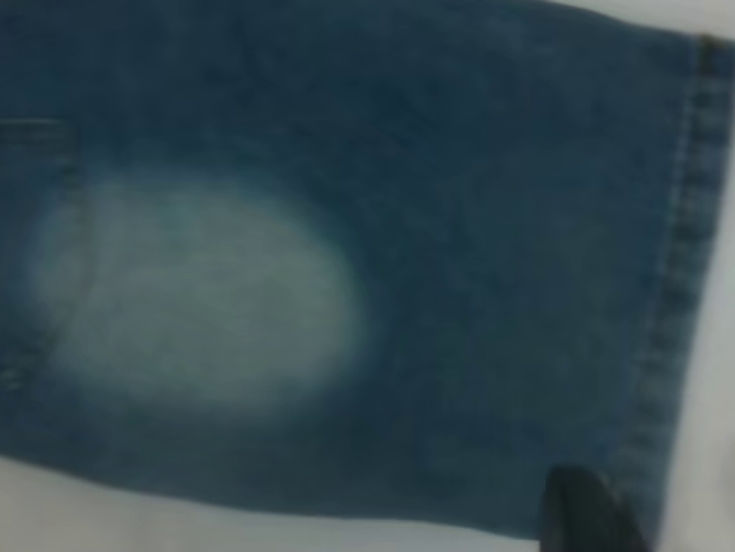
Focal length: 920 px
Q1. Looking at this photo, is pixel (134,469) farther from the camera than pixel (519,525)? True or false?
A1. true

Q2. From where this photo was taken, how far away is pixel (608,428)?
A2. approx. 0.319 metres

Q3. Roughly how far is pixel (159,338) from pixel (134,469) in the actual scene?
A3. approx. 0.055 metres

Q4. Estimate the distance that separates pixel (608,428) and pixel (658,460).
A4. approx. 0.019 metres

Q5. Depth to pixel (159,338), please.
A5. approx. 0.383 metres

Q6. How far into the scene is pixel (346,416), counting from the camera?
A6. approx. 0.349 metres

